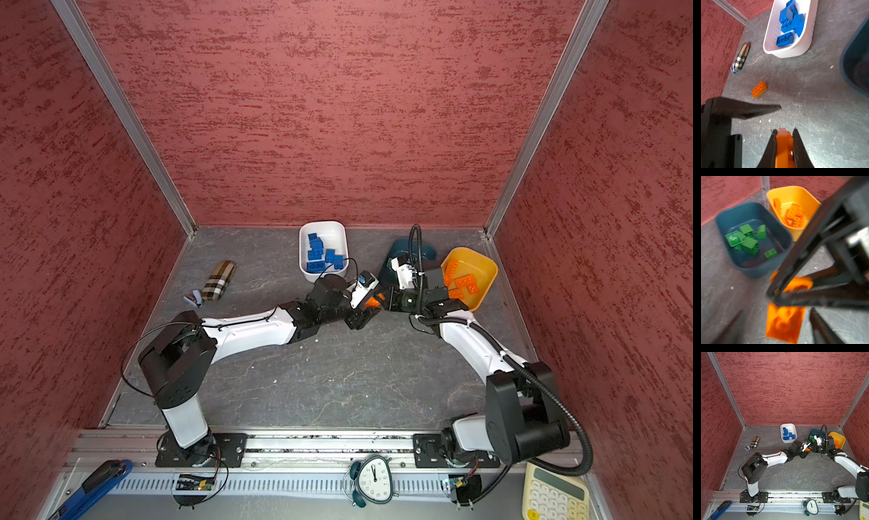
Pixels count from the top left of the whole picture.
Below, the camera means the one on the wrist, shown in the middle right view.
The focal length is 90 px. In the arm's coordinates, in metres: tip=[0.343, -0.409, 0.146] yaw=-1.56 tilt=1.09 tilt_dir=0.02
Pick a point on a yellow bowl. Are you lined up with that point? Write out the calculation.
Yellow bowl: pixel (804, 195)
Going straight down, the gripper lands at: (776, 314)
Error right in the image: about 0.114 m
Error up in the image: about 0.420 m
Image right, in the arm's axes = (cos(yaw), sin(yaw)) = (cos(-1.56), sin(-1.56)) = (0.011, -1.000)
Image up, in the arm's axes = (-sin(yaw), cos(yaw)) = (1.000, 0.011)
Move = error right * image right + error up * image up = 0.114 * (0.011, -1.000) + 0.420 * (1.000, 0.011) = (0.421, -0.109) m
Target = tip + move = (0.343, -0.409) + (0.421, -0.109) = (0.764, -0.518) m
Length of the move = sqrt(0.421^2 + (-0.109)^2) = 0.435 m
Lined up (within 0.02 m)? 0.435 >= 0.02, so no
